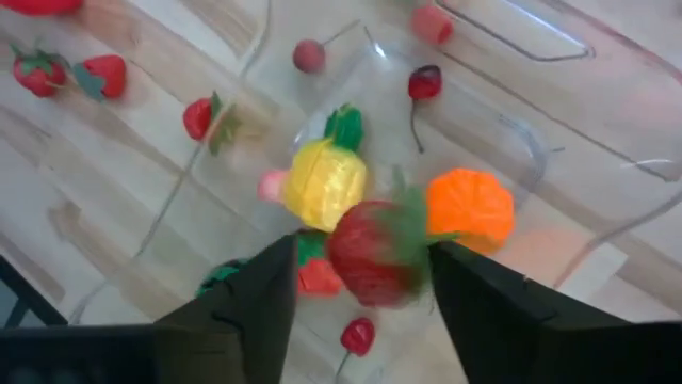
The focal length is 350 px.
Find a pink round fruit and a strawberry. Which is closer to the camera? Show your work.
Pink round fruit: at (309, 52), depth ≈ 22.9 cm
Strawberry: at (100, 70), depth ≈ 26.9 cm
Compare the depths: 22.9 < 26.9
Answer: pink round fruit
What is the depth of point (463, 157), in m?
0.221
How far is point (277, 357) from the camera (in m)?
0.080
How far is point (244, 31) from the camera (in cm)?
25.7
